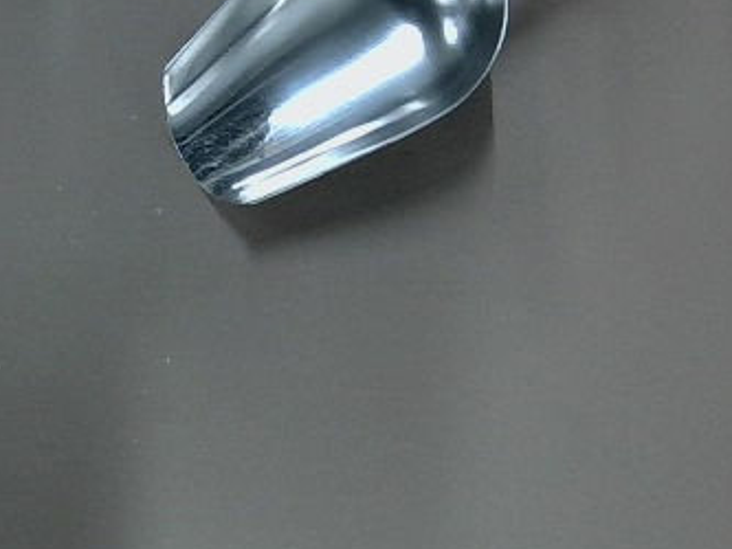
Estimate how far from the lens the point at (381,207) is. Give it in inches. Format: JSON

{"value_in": 17}

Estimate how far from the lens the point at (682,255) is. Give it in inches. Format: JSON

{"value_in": 17}

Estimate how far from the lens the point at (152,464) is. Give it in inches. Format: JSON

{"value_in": 16}

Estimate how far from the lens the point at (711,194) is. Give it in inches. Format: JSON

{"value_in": 17}

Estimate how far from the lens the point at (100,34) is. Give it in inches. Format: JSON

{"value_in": 17}

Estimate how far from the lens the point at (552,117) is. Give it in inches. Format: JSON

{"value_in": 17}

